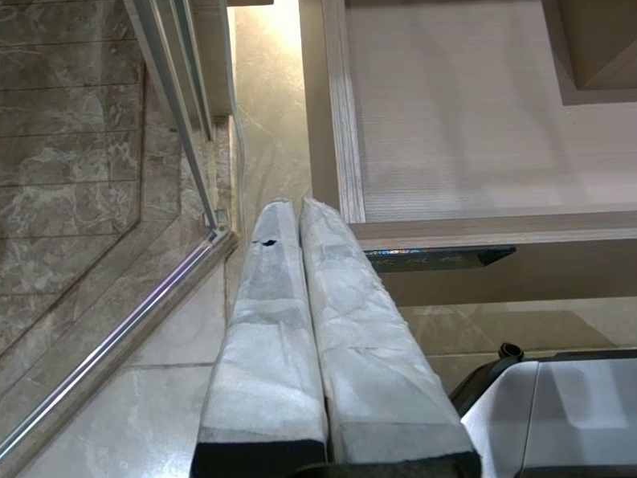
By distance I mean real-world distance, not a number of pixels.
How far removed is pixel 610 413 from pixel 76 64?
478mm

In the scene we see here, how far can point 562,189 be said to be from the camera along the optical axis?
31.9 centimetres

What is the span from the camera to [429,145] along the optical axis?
31.4cm

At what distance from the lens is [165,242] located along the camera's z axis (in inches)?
16.37

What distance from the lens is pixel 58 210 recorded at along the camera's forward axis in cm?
41.7

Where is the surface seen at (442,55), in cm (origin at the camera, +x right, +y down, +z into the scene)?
(7.3, -11.1, 32.9)

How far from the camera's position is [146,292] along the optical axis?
400 millimetres

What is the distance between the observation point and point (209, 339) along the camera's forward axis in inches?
16.29

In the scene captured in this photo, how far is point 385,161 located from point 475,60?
0.09 m

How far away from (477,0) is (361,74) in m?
0.09

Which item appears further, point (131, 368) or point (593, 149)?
point (131, 368)

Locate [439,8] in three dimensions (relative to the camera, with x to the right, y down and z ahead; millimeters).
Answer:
(73, -142, 336)

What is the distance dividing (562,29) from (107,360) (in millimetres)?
380

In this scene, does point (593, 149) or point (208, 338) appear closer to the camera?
point (593, 149)

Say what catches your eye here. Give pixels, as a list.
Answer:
- drawer (459, 229)
- small dark label (438, 257)

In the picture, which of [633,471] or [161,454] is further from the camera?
[161,454]

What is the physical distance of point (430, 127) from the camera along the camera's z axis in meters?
0.32

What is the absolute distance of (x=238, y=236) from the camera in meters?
0.43
